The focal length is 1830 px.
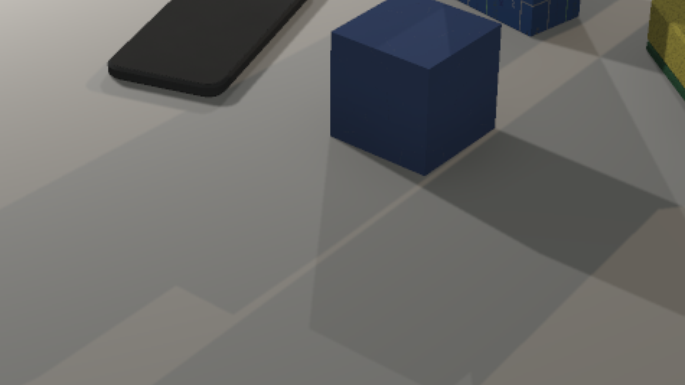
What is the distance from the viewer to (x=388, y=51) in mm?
916

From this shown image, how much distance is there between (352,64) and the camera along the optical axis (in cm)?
93.3

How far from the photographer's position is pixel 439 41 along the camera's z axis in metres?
0.925

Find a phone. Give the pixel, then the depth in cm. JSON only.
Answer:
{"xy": [212, 29], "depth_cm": 104.9}

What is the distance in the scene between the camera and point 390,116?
3.056 feet

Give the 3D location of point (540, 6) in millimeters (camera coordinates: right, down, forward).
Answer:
(113, -106, 1054)

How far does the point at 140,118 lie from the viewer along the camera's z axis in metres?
0.980

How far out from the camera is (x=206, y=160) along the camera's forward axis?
0.945 m

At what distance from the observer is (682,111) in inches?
39.02

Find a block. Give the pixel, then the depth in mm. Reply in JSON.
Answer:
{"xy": [414, 81], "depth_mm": 910}

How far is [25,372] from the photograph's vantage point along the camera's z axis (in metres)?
0.796
